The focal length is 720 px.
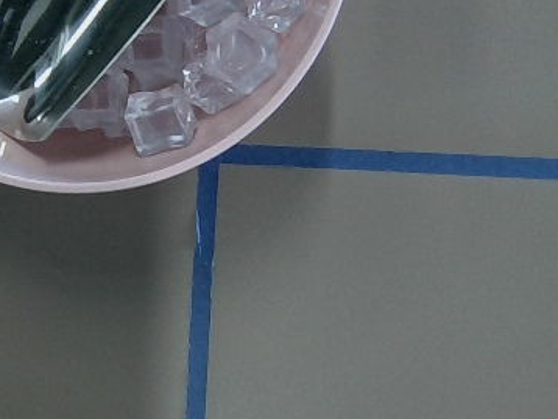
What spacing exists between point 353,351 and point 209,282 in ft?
0.251

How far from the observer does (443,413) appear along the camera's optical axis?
14.18 inches

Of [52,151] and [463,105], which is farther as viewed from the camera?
[463,105]

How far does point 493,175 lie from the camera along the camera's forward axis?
0.356 metres

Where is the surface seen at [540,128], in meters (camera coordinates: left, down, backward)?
(-0.123, -0.039, -0.356)

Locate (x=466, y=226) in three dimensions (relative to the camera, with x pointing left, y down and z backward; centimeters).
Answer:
(-8.9, 0.8, -35.7)

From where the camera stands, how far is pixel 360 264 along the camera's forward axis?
1.165 ft

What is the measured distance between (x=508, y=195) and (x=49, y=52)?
222 millimetres

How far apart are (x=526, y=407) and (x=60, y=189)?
246 millimetres

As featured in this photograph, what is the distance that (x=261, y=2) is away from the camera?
29.8cm

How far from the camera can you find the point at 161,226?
0.350 m

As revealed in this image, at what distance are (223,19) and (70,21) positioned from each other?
0.064 meters

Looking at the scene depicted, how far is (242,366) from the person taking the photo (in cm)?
35.5

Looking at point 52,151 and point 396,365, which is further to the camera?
point 396,365

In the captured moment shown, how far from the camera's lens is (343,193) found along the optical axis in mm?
353

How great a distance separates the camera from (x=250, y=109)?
10.65 inches

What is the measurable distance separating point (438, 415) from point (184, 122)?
0.188 meters

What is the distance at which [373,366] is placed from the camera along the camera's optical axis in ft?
1.174

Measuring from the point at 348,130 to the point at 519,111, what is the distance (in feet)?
0.265

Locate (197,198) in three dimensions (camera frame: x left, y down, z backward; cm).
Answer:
(4.0, -0.5, -35.0)
